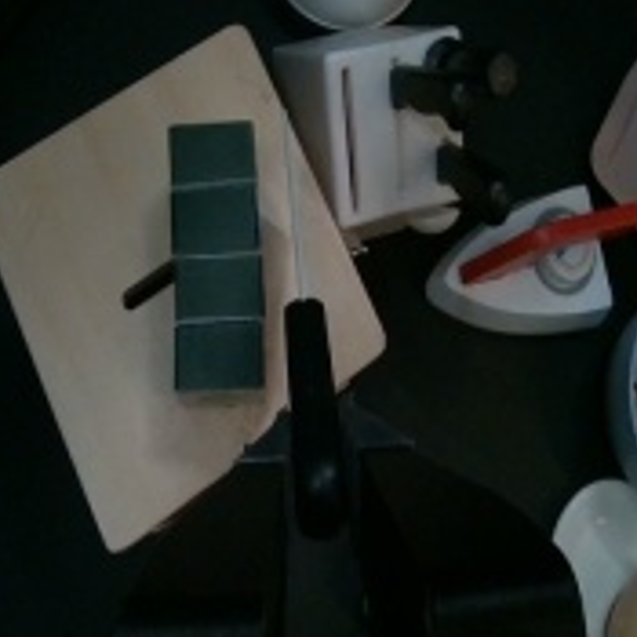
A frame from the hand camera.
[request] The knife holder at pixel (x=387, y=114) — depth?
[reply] 280 millimeters
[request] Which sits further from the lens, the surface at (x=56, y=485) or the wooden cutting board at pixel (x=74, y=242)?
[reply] the surface at (x=56, y=485)
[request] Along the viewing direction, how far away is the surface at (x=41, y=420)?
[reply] 350 millimeters
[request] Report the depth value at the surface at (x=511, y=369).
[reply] 389 millimeters
